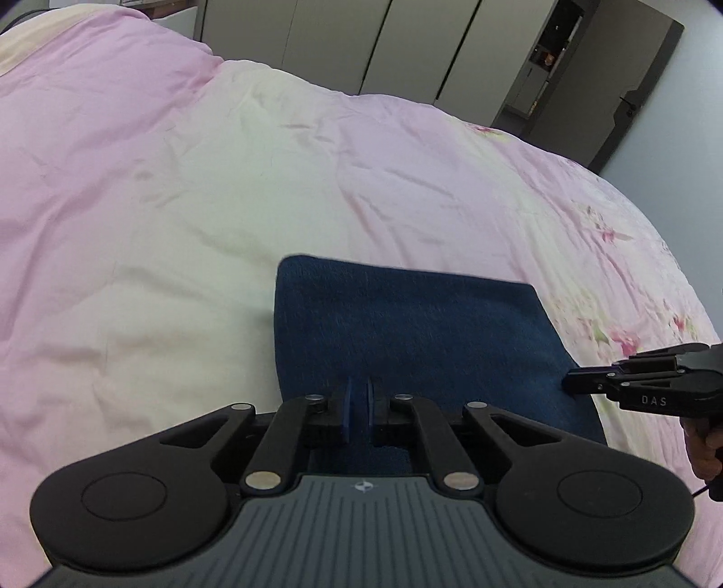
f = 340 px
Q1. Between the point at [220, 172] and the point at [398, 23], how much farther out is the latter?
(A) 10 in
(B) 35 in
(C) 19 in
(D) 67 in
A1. (B)

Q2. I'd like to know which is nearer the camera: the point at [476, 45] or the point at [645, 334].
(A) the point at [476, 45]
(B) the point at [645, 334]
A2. (B)

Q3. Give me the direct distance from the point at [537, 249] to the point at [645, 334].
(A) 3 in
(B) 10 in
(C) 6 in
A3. (B)

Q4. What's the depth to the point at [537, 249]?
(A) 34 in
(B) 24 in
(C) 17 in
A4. (C)

